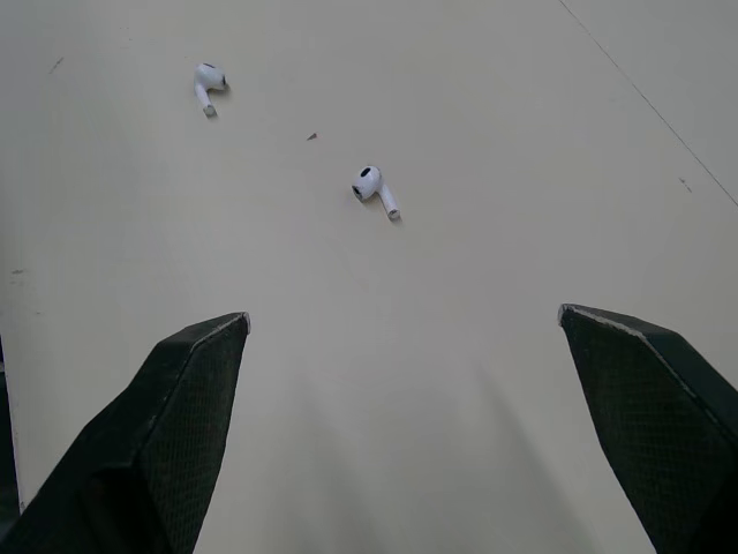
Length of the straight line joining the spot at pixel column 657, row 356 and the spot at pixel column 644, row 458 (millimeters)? ~18 millimeters
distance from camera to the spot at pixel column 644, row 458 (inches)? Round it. Its depth is about 3 inches.
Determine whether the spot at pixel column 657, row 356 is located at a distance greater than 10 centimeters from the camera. No
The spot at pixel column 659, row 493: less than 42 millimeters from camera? No
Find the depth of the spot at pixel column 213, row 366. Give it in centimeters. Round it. 8 centimeters or so.
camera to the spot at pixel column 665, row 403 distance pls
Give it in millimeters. That's 68 millimeters.
